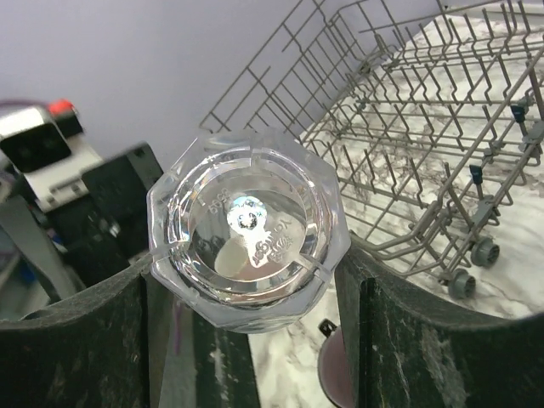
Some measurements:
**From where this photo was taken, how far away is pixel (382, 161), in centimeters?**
61.0

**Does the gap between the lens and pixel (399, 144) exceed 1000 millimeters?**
nope

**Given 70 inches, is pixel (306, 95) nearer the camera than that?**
yep

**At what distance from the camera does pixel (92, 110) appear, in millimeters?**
743

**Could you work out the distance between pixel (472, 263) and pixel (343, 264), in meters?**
0.353

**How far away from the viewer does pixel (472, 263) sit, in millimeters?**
402

